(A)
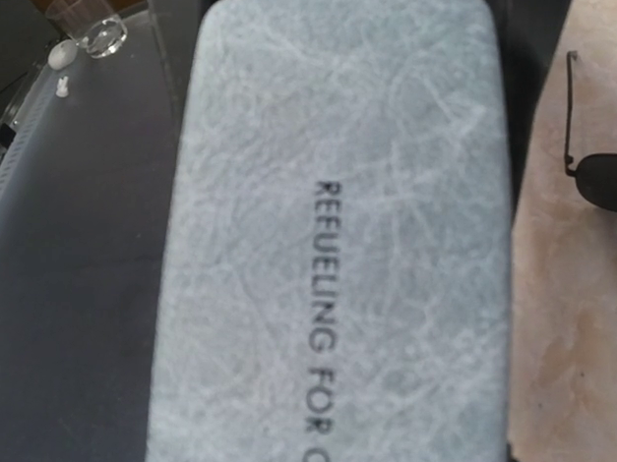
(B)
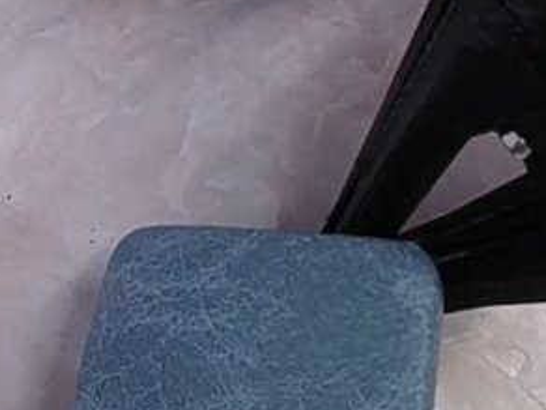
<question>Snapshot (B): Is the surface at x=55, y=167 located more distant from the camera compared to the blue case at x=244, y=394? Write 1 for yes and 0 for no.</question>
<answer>1</answer>
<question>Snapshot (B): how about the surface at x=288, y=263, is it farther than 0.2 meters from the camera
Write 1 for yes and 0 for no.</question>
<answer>0</answer>
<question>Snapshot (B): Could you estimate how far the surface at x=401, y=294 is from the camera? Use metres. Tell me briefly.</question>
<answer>The depth is 0.112 meters.</answer>
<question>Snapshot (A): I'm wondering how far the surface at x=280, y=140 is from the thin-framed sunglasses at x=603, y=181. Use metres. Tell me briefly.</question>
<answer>Looks like 0.238 meters.</answer>
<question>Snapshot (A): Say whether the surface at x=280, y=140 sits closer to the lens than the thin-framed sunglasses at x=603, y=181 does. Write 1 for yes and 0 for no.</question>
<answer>1</answer>
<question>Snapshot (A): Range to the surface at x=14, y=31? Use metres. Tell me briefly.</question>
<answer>Around 2.483 meters.</answer>
